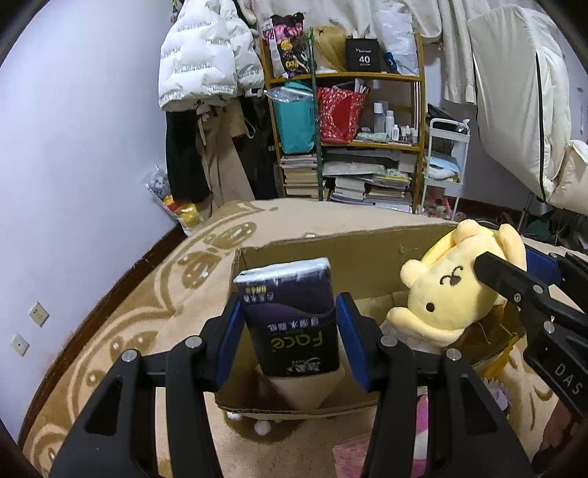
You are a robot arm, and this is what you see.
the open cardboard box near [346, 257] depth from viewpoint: 8.7 inches.
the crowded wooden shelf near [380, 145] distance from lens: 34.5 inches.
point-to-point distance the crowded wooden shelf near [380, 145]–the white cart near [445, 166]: 12.7 inches.
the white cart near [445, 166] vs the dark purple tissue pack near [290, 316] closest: The dark purple tissue pack.
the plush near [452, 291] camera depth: 4.5 inches.
